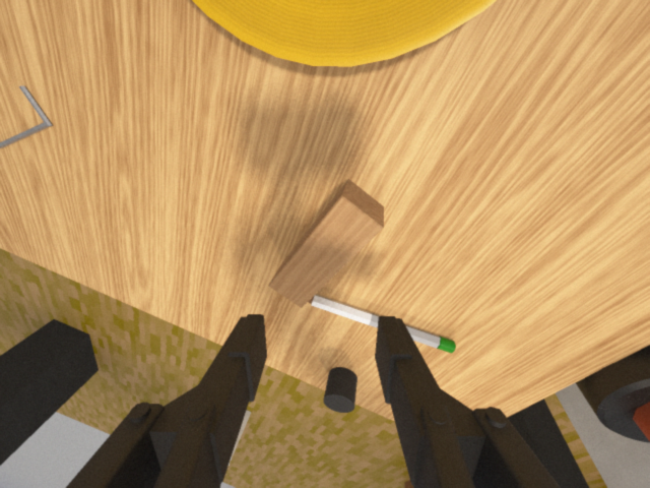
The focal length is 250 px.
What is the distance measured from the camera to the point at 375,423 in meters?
1.774

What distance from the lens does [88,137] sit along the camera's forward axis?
192mm

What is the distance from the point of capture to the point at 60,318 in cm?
194.0

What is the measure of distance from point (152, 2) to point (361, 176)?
150 mm

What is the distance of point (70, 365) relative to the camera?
6.288 feet

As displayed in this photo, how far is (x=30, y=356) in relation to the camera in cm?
174.1

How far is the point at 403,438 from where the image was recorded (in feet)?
0.251

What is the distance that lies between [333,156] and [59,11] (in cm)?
18.5

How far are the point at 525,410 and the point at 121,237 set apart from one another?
1.582 meters

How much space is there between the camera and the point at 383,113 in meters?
0.144

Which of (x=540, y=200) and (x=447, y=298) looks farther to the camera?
(x=447, y=298)

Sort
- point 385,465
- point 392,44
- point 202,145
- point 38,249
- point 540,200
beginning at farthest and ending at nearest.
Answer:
point 385,465 > point 38,249 > point 202,145 > point 540,200 > point 392,44

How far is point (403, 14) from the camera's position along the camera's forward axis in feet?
0.361

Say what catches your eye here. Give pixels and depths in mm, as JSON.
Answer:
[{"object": "block", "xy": [329, 244], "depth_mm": 157}, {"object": "pencil", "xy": [373, 321], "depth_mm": 215}, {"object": "cap", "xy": [340, 389], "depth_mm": 251}, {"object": "hex key", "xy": [33, 129], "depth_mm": 195}]

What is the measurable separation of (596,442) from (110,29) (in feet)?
2.406

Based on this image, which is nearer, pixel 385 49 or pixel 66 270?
pixel 385 49

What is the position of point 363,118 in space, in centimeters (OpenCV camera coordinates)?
(2.2, -7.3, 14.8)

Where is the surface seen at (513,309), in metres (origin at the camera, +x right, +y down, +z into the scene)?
(0.143, 0.050, 0.192)
